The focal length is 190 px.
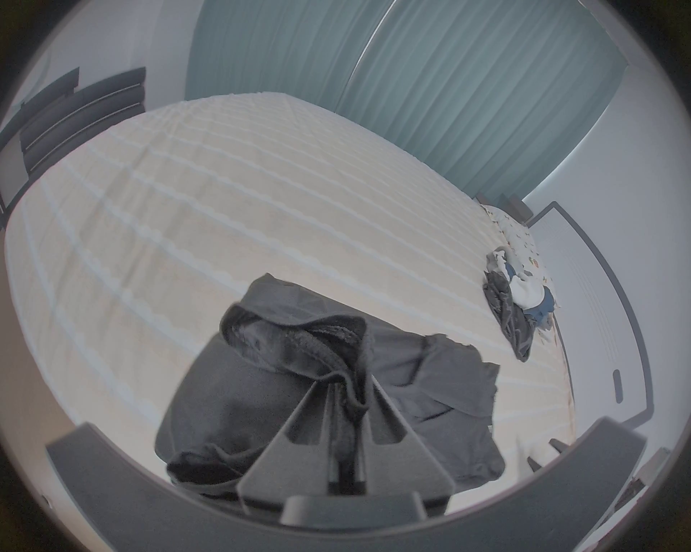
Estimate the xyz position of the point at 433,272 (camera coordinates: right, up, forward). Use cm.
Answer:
(18.0, 0.8, 36.0)

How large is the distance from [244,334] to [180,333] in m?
0.066

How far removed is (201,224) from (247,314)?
0.160 meters

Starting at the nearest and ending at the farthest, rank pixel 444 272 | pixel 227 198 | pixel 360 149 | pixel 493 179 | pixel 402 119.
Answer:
pixel 227 198 → pixel 444 272 → pixel 360 149 → pixel 402 119 → pixel 493 179

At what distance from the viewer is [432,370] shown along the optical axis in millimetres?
199

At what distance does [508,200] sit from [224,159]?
1.961 metres

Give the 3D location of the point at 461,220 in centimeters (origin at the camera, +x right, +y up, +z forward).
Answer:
(45.9, 22.1, 64.7)

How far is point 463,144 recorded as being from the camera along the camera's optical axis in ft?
3.504

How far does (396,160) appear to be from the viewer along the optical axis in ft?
2.347

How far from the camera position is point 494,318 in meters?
0.384

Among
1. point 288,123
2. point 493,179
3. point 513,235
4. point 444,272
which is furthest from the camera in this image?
point 493,179

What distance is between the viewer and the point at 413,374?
0.625ft

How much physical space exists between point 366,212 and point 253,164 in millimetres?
248

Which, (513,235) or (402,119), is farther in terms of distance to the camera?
(402,119)

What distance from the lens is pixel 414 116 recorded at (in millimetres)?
1029

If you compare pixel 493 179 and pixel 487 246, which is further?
pixel 493 179

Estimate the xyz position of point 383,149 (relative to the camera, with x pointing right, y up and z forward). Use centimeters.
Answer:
(17.8, 58.4, 74.7)

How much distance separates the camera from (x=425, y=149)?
3.884 ft

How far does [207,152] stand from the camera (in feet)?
0.921

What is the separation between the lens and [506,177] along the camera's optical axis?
114.0 centimetres

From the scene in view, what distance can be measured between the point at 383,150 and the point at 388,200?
47.7cm

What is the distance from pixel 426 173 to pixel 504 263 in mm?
622

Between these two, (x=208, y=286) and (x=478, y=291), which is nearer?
(x=208, y=286)
